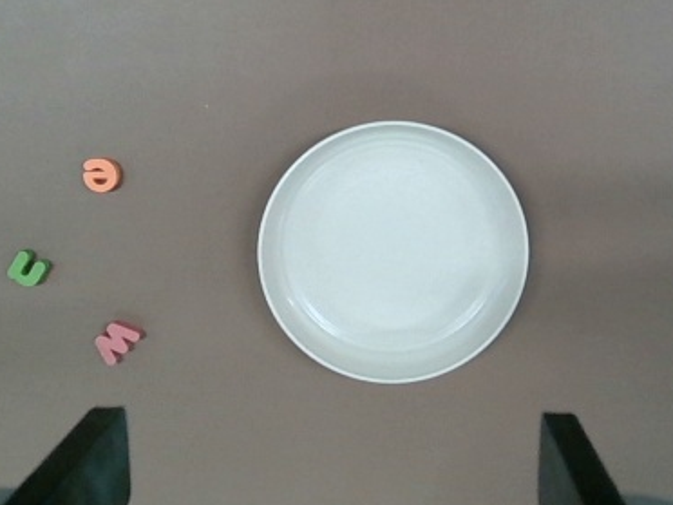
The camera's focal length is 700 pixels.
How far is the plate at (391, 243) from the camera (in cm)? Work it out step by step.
True size ≈ 19.7 cm
Opposite edges: (259, 252), (527, 252)
Apparent size = 527 - 259 = 268 px
Distance = focal length × true size / apparent size = 700 × 19.7 / 268 = 51.5 cm
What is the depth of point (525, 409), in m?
0.56
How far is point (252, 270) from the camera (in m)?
0.54
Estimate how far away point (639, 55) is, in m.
0.52
